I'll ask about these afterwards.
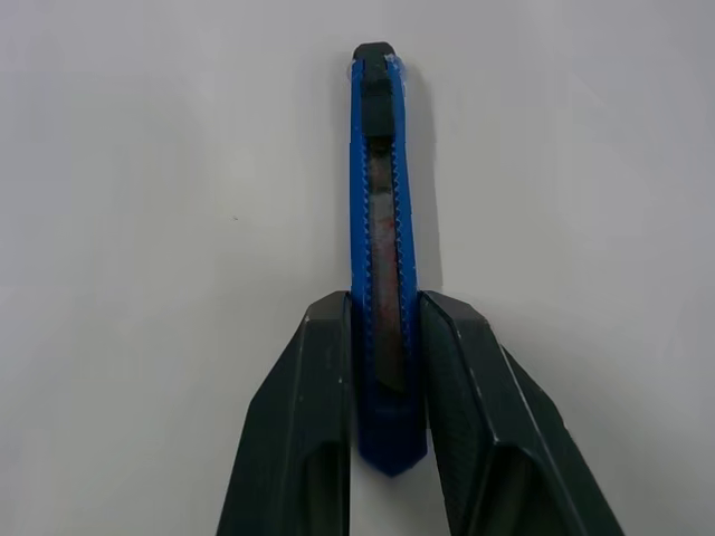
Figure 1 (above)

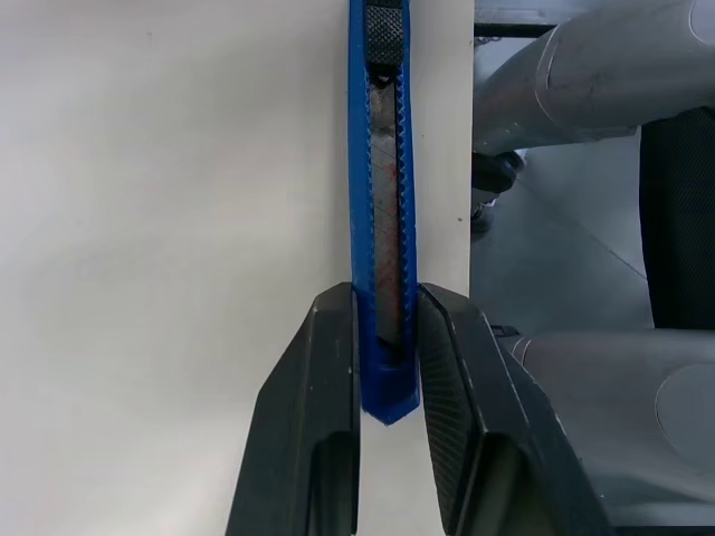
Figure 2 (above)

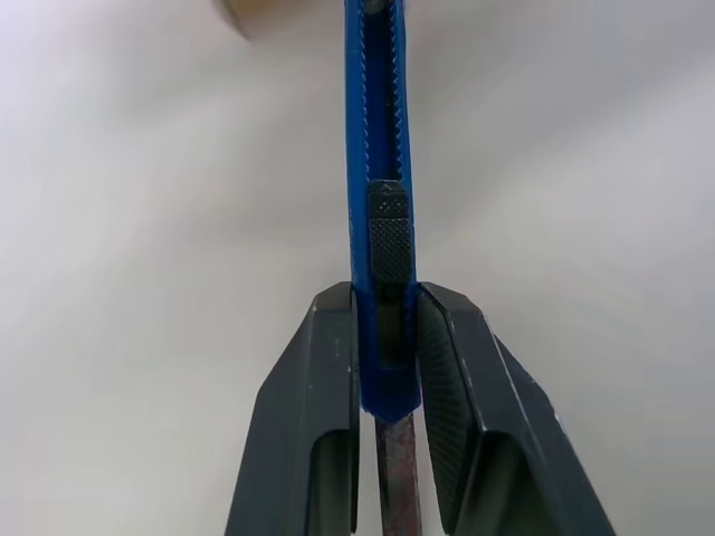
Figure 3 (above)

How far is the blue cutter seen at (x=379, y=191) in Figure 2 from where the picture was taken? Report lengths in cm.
around 9.8 cm
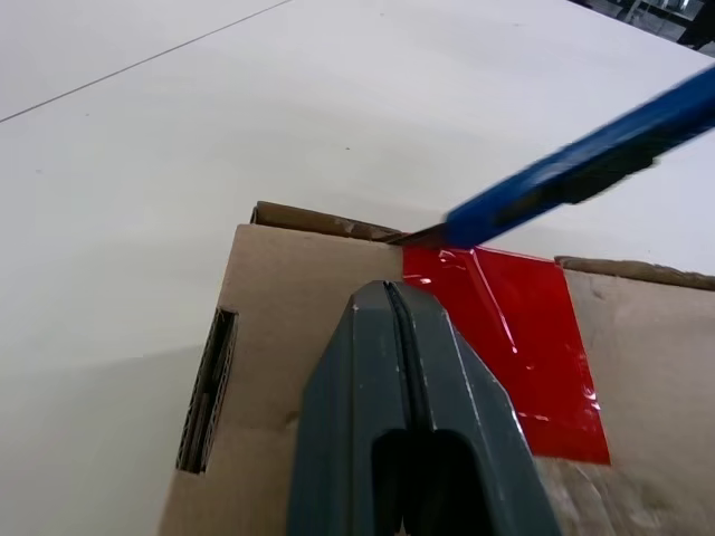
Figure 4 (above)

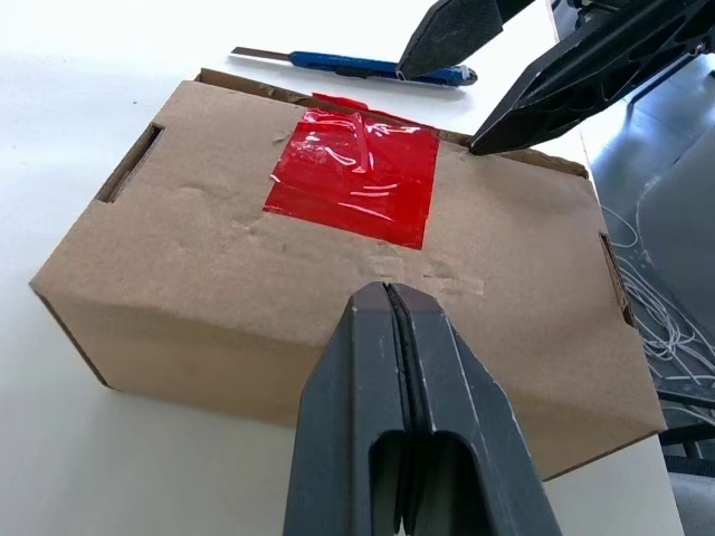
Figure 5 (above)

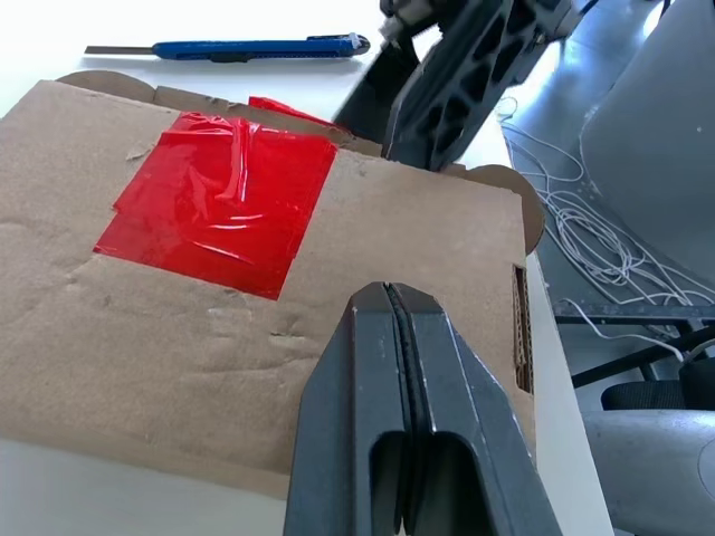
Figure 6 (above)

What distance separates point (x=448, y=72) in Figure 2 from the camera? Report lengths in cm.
around 10.9 cm
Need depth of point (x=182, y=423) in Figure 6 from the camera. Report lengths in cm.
around 8.3 cm
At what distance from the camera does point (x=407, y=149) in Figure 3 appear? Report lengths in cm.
around 9.6 cm
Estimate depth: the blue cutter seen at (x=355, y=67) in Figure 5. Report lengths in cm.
around 27.5 cm
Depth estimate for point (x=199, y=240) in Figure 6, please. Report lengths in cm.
around 11.0 cm
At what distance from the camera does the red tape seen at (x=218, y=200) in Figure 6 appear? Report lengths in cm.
around 11.7 cm
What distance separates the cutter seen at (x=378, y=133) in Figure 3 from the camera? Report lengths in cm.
around 9.8 cm
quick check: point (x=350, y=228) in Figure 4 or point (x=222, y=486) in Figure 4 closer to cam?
point (x=222, y=486) in Figure 4
